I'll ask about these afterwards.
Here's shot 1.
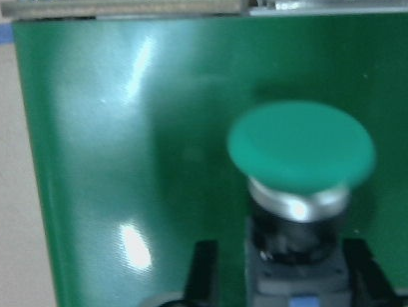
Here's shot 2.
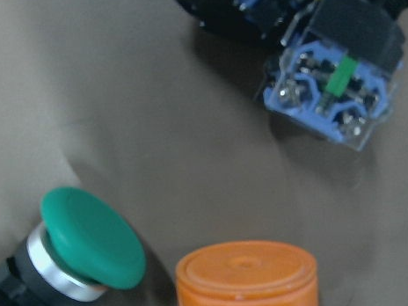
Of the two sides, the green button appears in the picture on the left.
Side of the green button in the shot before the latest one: right.
